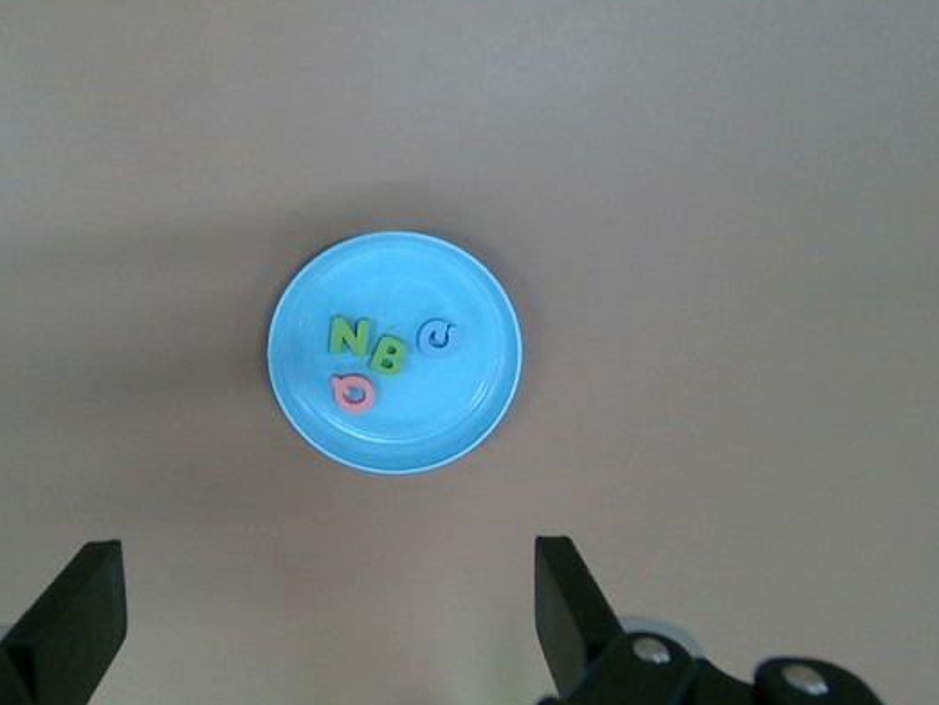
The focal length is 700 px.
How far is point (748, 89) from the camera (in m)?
0.52
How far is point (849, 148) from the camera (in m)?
0.53
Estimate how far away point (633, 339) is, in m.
0.56
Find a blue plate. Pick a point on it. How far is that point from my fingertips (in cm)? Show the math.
Where the fingertips would meet: at (329, 550), depth ≈ 16.4 cm
Blue plate: at (393, 343), depth ≈ 55.9 cm
Ahead = object depth − fingertip depth = 55.9 − 16.4 = 39.5 cm
Right of the fingertips ≈ 2.5 cm
Down from the fingertips ≈ -2.2 cm
Distance = √(ahead² + right² + down²) = √(39.5² + 2.5² + (-2.2)²) = 39.6 cm
